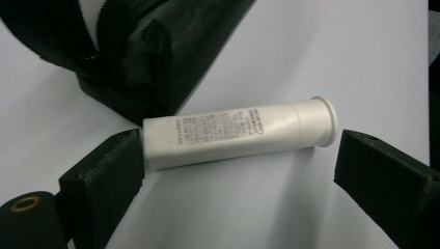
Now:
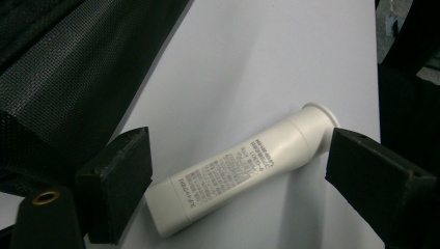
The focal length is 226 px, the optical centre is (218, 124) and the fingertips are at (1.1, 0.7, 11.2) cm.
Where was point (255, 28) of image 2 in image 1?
[313, 25]
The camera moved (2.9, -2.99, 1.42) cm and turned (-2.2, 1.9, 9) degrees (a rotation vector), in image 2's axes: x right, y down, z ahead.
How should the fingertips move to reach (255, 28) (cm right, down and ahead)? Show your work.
In image 1: (313, 25)
Lens distortion: small
With the camera's turn undone = (313, 25) rotated by (2.2, -1.9, -9) degrees = (289, 3)
Parallax in x = 289 - 255 = 34 px
Pixels from centre = 289 - 218 = 71 px
Depth = (focal length * move right - pixels from centre * move ahead) / parallax = (226 * 2.9 - 71 * 1.42) / 34 = (655.4 - 100.82) / 34 = 554.58 / 34 = 16.3 cm
Right of the camera = (x - centre x) * depth / focal length = (255 - 218) * 16.3 / 226 = 2.7 cm
Down from the camera = (y - centre y) * depth / focal length = (28 - 124) * 16.3 / 226 = -6.9 cm
Offset = (right, down, depth) - fingertips = (2.7, -6.9, 16.3) - (1.1, 0.7, 11.2) = (1.6, -7.6, 5.1) cm
Between the fingers? no
